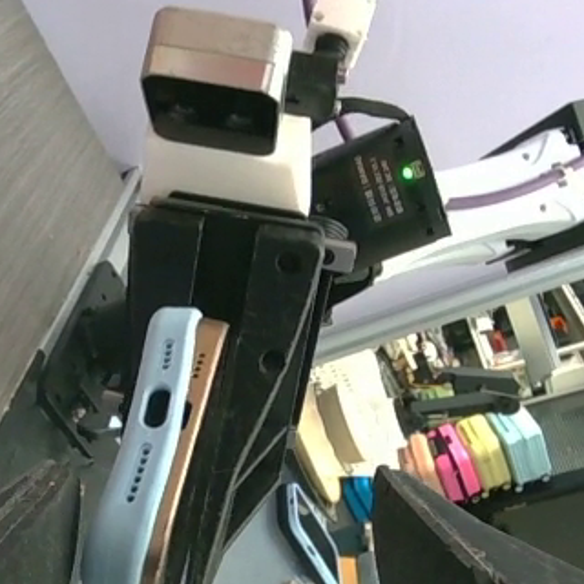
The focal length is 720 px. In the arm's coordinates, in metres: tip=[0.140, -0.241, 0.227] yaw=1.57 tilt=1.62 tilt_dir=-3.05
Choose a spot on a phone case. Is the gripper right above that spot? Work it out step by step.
Phone case: pixel (132, 566)
Spot straight below the gripper: (179, 489)
Gap right in the picture ~ -0.003 m
Gap up in the picture ~ -0.017 m
Picture right, in the arm's axes = (cos(yaw), sin(yaw)) = (cos(1.57), sin(1.57)) = (0.001, 1.000)
Picture up, in the arm's axes = (-sin(yaw), cos(yaw)) = (-1.000, 0.001)
Move = gap right * picture right + gap up * picture up = -0.003 * (0.001, 1.000) + (-0.017) * (-1.000, 0.001) = (0.017, -0.003) m
Goal = tip + move = (0.140, -0.241) + (0.017, -0.003) = (0.157, -0.244) m
Length of the move = sqrt(0.017**2 + (-0.003)**2) = 0.017 m
Lined up (within 0.02 m)? 0.017 < 0.02, so yes
